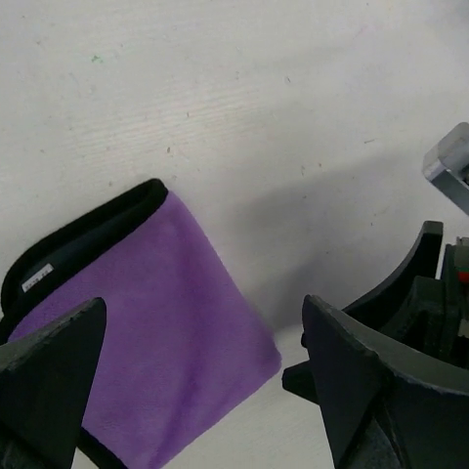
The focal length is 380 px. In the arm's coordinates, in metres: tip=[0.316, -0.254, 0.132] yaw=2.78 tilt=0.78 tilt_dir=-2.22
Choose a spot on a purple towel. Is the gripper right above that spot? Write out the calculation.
Purple towel: at (188, 351)
Going straight down, the gripper lands at: (165, 257)
Offset right in the picture ~ 0.014 m
Offset up in the picture ~ -0.065 m
Picture right, in the arm's axes = (cos(yaw), sin(yaw)) = (cos(2.78), sin(2.78)) = (-0.935, 0.354)
Picture up, in the arm's axes = (-sin(yaw), cos(yaw)) = (-0.354, -0.935)
Move = offset right * picture right + offset up * picture up = 0.014 * (-0.935, 0.354) + (-0.065) * (-0.354, -0.935) = (0.010, 0.066) m
Goal = tip + move = (0.316, -0.254) + (0.010, 0.066) = (0.326, -0.188) m
Length of the move = sqrt(0.010**2 + 0.066**2) = 0.067 m
Lined up (within 0.02 m)? 0.067 >= 0.02, so no
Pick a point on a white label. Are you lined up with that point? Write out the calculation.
White label: at (47, 269)
Going straight down, the gripper lands at: (165, 257)
Offset right in the picture ~ -0.073 m
Offset up in the picture ~ -0.005 m
Picture right, in the arm's axes = (cos(yaw), sin(yaw)) = (cos(2.78), sin(2.78)) = (-0.935, 0.354)
Picture up, in the arm's axes = (-sin(yaw), cos(yaw)) = (-0.354, -0.935)
Move = offset right * picture right + offset up * picture up = -0.073 * (-0.935, 0.354) + (-0.005) * (-0.354, -0.935) = (0.070, -0.021) m
Goal = tip + move = (0.316, -0.254) + (0.070, -0.021) = (0.386, -0.275) m
Length of the move = sqrt(0.070**2 + (-0.021)**2) = 0.073 m
Lined up (within 0.02 m)? 0.073 >= 0.02, so no
